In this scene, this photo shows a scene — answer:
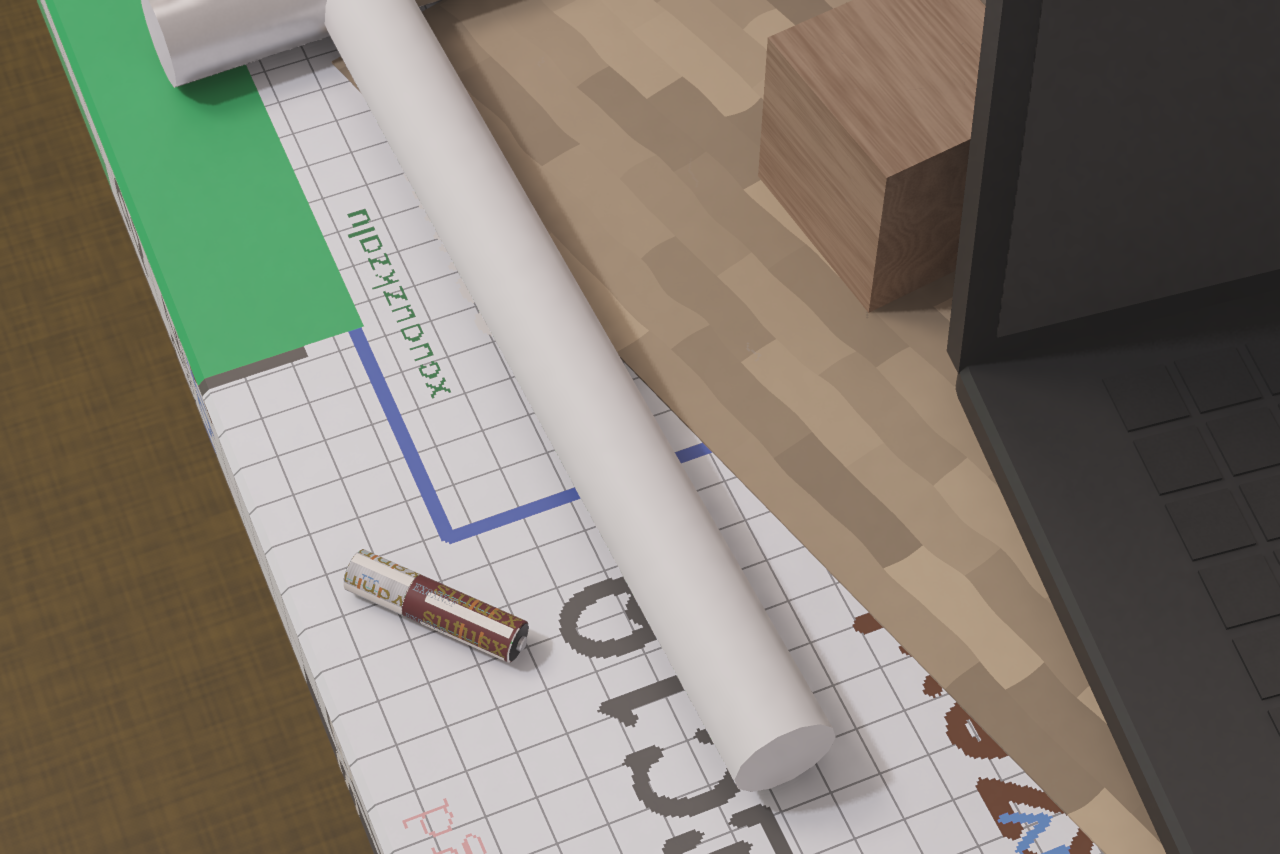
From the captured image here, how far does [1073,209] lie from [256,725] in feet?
3.394

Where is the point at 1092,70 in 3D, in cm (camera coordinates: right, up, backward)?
(9.9, 7.8, -54.4)

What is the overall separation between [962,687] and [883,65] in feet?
0.506

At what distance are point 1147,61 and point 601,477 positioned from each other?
0.155m

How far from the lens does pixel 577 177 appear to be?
2.164 ft

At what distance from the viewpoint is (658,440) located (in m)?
0.584

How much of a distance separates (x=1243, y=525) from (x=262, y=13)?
0.943ft

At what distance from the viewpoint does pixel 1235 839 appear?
21.20 inches

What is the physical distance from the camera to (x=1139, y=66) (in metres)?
0.547

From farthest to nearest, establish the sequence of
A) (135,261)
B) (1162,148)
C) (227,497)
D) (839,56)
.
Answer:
(135,261) > (227,497) > (839,56) > (1162,148)

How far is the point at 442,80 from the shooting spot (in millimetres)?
646

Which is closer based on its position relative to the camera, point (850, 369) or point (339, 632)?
point (339, 632)

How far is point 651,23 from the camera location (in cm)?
69.2

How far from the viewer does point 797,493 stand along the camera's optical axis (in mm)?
603

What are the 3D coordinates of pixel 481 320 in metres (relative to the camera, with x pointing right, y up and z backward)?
(-0.040, 0.027, -0.633)

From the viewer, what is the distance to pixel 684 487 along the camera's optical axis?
1.891ft

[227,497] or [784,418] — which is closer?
[784,418]
